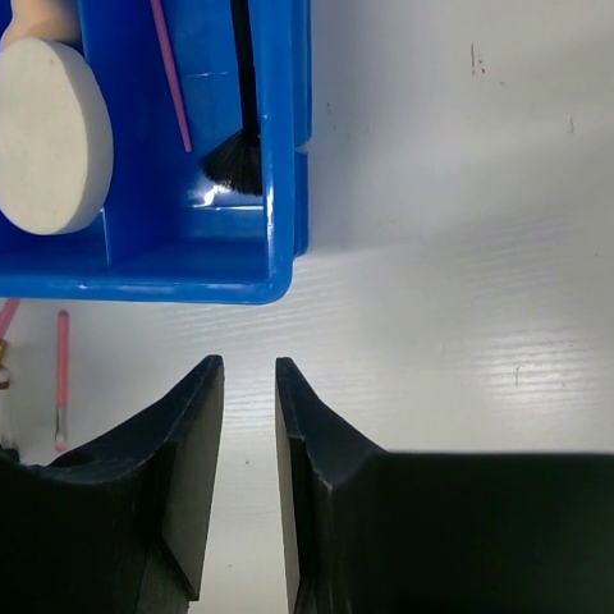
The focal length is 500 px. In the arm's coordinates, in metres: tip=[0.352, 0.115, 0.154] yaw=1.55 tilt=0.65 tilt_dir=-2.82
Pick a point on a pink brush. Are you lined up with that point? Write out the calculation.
Pink brush: pixel (169, 60)
Spot straight below the gripper: (320, 276)
Error right in the picture ≈ -0.079 m
Error up in the picture ≈ 0.111 m
Picture right, in the arm's axes = (cos(yaw), sin(yaw)) = (cos(1.55), sin(1.55)) = (0.021, 1.000)
Picture up, in the arm's axes = (-sin(yaw), cos(yaw)) = (-1.000, 0.021)
Move = error right × picture right + error up × picture up = -0.079 × (0.021, 1.000) + 0.111 × (-1.000, 0.021) = (-0.113, -0.077) m
Target = tip + move = (0.352, 0.115) + (-0.113, -0.077) = (0.239, 0.038) m
Distance to move = √((-0.113)² + (-0.077)²) = 0.137 m
Lined up (within 0.02 m)? 0.137 ≥ 0.02, so no
